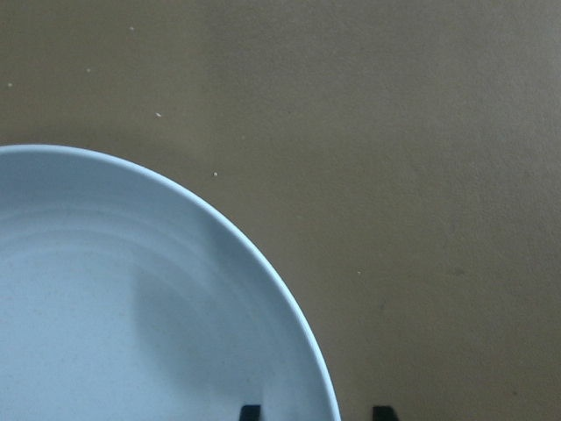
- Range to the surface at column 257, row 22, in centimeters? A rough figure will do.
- 17cm
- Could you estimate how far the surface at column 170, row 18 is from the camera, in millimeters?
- 176mm
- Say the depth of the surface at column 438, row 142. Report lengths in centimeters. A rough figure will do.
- 16cm
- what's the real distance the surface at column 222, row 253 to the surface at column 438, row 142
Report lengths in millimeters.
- 98mm
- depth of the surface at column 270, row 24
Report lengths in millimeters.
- 172mm
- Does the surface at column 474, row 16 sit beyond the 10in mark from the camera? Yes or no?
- no
